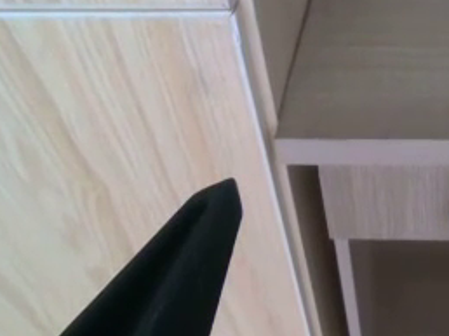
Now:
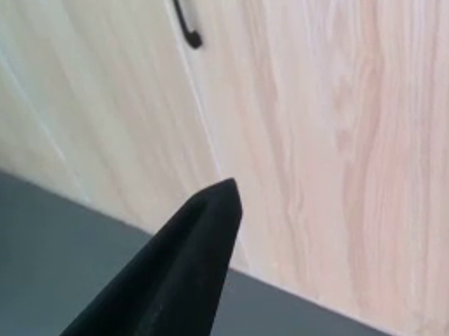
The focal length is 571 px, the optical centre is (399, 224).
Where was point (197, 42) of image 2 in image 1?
out of view
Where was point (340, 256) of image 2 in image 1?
out of view
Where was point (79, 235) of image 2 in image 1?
out of view
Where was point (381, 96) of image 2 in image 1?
[122, 222]
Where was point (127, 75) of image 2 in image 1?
out of view
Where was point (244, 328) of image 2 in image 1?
out of view
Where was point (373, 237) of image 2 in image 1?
out of view
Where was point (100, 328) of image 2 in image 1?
on the gripper
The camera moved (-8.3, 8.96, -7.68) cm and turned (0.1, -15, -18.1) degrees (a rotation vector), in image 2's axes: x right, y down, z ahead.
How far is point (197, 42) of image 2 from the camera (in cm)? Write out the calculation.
Match in image 1: out of view, so can't triangulate
Estimated depth: about 71.8 cm
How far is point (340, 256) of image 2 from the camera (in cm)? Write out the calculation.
Match in image 1: out of view, so can't triangulate
Estimated depth: about 96.1 cm
